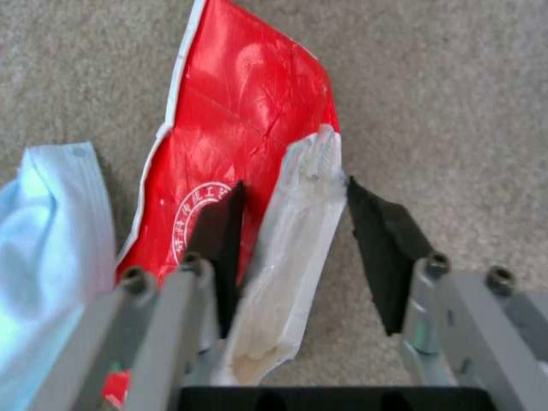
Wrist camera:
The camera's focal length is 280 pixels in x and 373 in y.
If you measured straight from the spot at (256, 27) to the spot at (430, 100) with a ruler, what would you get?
93 millimeters

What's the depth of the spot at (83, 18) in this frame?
Its depth is about 165 millimeters.

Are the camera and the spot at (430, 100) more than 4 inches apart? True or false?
true

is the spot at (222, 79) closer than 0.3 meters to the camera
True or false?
true

